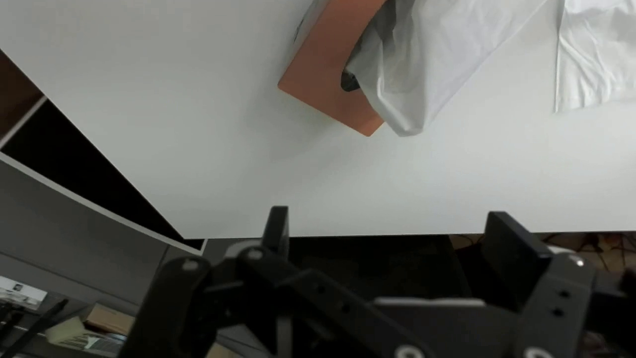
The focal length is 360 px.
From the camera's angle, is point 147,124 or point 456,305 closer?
point 456,305

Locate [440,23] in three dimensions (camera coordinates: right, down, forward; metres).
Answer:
(0.075, -0.097, 0.225)

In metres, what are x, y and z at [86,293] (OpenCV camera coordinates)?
(-0.809, 0.390, 1.267)

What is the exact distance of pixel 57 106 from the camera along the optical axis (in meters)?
0.626

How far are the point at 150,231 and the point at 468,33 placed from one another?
1400mm

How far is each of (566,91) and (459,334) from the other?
0.507 meters

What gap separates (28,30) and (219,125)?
28.8 cm

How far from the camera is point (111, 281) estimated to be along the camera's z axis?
4.364 feet

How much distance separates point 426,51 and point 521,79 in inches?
12.46

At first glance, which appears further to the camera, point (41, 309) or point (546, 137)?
point (41, 309)

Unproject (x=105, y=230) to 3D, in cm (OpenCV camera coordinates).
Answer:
(-81.8, 19.0, 139.5)

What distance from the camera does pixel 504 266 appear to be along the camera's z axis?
14.3cm

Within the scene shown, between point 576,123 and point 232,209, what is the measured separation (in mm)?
644

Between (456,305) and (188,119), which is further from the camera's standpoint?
(188,119)

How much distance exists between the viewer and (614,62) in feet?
1.423

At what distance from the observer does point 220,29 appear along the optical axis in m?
0.474

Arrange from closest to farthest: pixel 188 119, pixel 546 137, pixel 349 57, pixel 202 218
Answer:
pixel 349 57 → pixel 546 137 → pixel 188 119 → pixel 202 218

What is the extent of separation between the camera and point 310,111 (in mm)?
560

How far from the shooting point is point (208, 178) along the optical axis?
2.387ft

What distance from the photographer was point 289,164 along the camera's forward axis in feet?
2.176

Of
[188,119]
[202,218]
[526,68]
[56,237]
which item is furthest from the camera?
[56,237]

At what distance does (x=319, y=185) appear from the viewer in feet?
2.305
